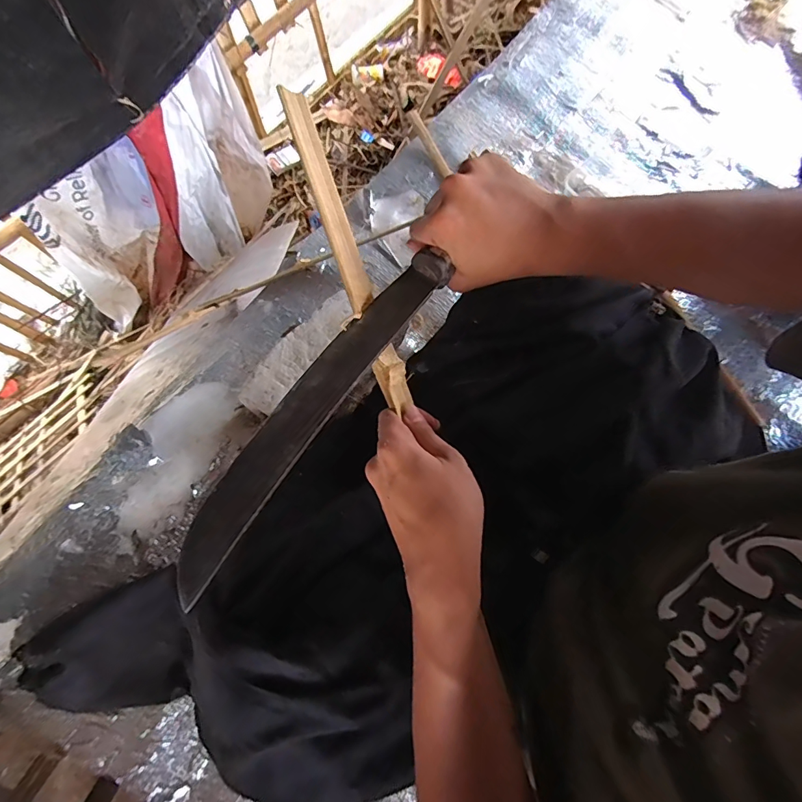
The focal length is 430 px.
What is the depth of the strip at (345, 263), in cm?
34.0
